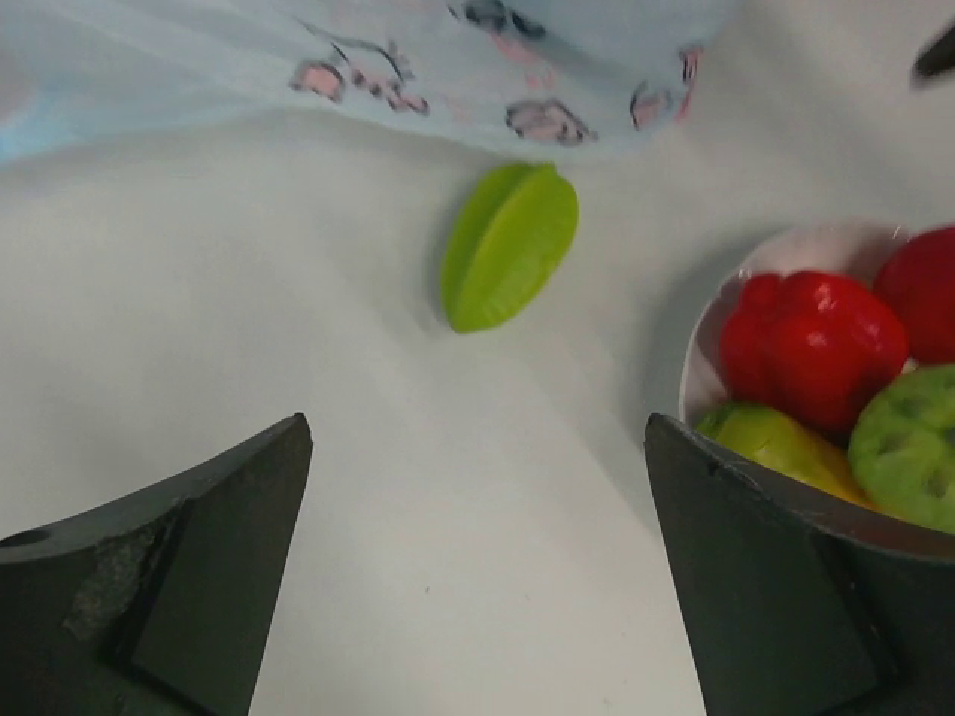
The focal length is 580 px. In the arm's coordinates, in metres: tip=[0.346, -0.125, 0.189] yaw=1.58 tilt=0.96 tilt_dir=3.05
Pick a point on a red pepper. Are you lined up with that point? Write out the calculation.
Red pepper: pixel (811, 343)
Spot straight below the gripper: (437, 419)
Gap right in the image ≈ 0.158 m
Gap up in the image ≈ 0.033 m
Image right, in the arm's axes = (cos(yaw), sin(yaw)) = (cos(1.58), sin(1.58)) = (-0.009, 1.000)
Image up, in the arm's axes = (-sin(yaw), cos(yaw)) = (-1.000, -0.009)
Move = gap right × image right + gap up × image up = 0.158 × (-0.009, 1.000) + 0.033 × (-1.000, -0.009) = (-0.034, 0.158) m
New position = tip + move = (0.346, -0.125) + (-0.034, 0.158) = (0.312, 0.033) m
Length of the move = √((-0.034)² + 0.158²) = 0.162 m
Lined up (within 0.02 m)? 0.162 ≥ 0.02, so no
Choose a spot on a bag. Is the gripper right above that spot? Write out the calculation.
Bag: pixel (523, 78)
Spot straight below the gripper: (437, 419)
Gap right in the image ≈ 0.044 m
Gap up in the image ≈ 0.179 m
Image right, in the arm's axes = (cos(yaw), sin(yaw)) = (cos(1.58), sin(1.58)) = (-0.009, 1.000)
Image up, in the arm's axes = (-sin(yaw), cos(yaw)) = (-1.000, -0.009)
Move = gap right × image right + gap up × image up = 0.044 × (-0.009, 1.000) + 0.179 × (-1.000, -0.009) = (-0.179, 0.042) m
New position = tip + move = (0.346, -0.125) + (-0.179, 0.042) = (0.167, -0.083) m
Length of the move = √((-0.179)² + 0.042²) = 0.184 m
Lined up (within 0.02 m)? 0.184 ≥ 0.02, so no
